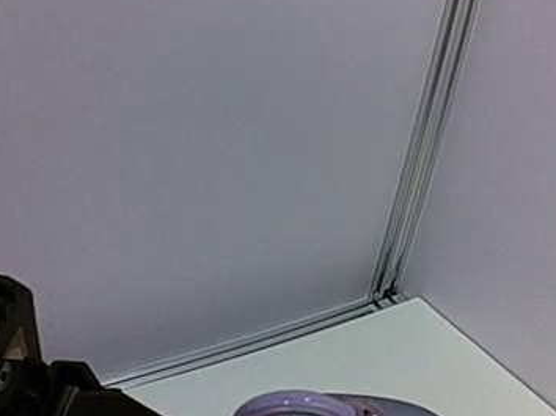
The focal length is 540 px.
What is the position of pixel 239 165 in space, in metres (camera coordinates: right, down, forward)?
(-0.043, -0.047, 0.597)

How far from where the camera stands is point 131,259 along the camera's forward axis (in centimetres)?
57.8

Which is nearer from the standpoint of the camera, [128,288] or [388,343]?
[128,288]

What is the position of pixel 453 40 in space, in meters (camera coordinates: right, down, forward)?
(0.225, -0.219, 0.648)

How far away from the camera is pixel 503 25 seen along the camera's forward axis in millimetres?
593

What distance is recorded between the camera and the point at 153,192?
55.4 cm

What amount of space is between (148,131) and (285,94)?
0.520 ft

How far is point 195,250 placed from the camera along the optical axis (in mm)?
623

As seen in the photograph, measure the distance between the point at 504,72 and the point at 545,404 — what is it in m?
0.44

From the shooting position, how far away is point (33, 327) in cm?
11.8

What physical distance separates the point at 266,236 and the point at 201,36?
0.27 m

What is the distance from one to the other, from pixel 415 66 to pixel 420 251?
28.3 cm

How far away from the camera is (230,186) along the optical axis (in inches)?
23.80

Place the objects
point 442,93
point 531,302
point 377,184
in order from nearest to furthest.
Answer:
point 531,302, point 442,93, point 377,184

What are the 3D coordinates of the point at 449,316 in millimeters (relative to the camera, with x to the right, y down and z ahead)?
(251, 163, 754)

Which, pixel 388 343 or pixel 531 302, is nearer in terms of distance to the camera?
pixel 531 302

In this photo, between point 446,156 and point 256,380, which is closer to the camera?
point 256,380

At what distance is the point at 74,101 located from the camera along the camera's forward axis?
46.1cm

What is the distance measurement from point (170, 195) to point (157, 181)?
24mm

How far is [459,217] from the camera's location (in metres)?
0.71

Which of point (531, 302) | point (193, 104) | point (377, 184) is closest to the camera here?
point (193, 104)

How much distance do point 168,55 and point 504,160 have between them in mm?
424

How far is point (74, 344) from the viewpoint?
1.927 feet
